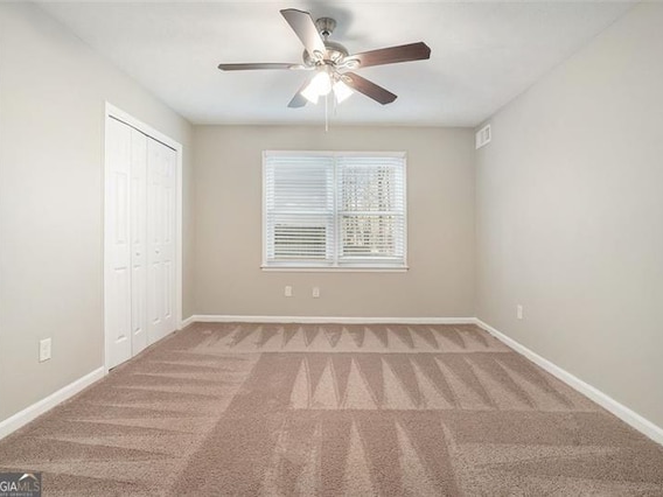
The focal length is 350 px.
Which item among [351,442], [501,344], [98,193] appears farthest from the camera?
[501,344]

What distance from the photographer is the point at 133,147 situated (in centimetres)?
325

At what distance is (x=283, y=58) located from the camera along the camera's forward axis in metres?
2.77

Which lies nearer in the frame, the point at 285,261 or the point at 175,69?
the point at 175,69

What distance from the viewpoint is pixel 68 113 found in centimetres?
245

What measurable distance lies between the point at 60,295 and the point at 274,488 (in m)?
1.89

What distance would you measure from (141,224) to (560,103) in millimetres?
3755

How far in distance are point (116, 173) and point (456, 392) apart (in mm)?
3168

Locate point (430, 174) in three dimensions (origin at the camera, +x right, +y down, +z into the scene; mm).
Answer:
(1264, -945, 4471)

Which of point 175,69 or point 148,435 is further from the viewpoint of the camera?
point 175,69

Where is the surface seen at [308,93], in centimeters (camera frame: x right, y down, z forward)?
(-16, -109, 251)

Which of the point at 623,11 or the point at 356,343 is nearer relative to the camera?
the point at 623,11

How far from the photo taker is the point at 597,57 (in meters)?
2.32

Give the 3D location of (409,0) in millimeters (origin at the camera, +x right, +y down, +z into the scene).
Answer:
(456, -1449, 2051)

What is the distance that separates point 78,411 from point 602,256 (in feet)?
11.5

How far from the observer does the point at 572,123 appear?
2.56 meters

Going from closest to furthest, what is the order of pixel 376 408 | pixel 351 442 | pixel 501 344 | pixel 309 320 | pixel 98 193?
pixel 351 442 → pixel 376 408 → pixel 98 193 → pixel 501 344 → pixel 309 320

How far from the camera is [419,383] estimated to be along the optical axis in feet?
8.63

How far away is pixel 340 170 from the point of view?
14.8ft

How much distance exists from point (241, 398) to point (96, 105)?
2419 mm

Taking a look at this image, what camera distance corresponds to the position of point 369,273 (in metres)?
4.49

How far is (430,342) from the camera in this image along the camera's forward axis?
12.0 feet

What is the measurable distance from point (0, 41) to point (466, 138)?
4.30 meters
